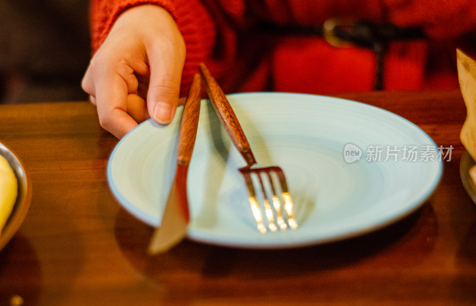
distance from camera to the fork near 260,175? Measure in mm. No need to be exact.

Around 520 mm

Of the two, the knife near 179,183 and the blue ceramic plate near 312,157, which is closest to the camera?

The knife

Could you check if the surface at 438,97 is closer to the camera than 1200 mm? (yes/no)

Yes

